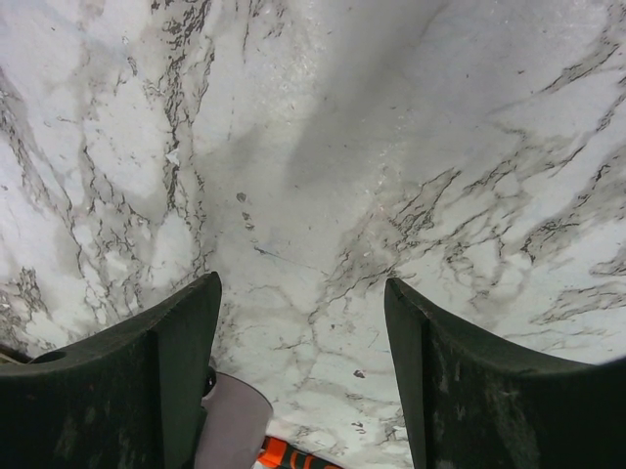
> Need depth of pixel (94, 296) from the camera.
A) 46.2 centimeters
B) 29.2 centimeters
B
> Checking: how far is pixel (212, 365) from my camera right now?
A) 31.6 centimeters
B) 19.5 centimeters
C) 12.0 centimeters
A
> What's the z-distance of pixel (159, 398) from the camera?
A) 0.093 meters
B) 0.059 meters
A
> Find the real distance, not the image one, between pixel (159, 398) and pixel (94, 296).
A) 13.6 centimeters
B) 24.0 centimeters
B
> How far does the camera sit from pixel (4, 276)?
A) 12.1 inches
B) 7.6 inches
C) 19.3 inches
A
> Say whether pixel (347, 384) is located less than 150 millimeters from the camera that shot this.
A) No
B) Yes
A
